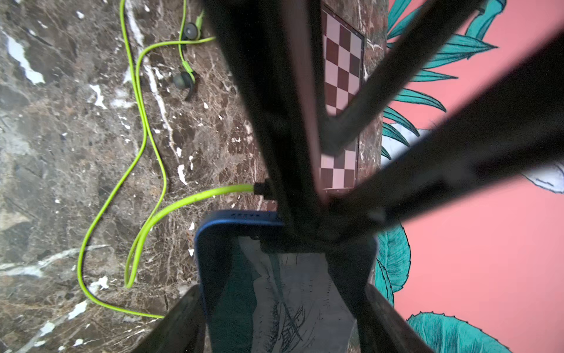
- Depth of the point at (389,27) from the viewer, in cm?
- Roughly 49 centimeters.
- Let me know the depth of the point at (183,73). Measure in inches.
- Maybe 8 inches.
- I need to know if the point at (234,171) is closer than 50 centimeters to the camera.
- Yes
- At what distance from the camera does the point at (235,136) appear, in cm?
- Looks like 26 centimeters.
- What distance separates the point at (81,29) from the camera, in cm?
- Its depth is about 17 centimeters.
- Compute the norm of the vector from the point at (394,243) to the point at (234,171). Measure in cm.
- About 47 centimeters, straight-line.
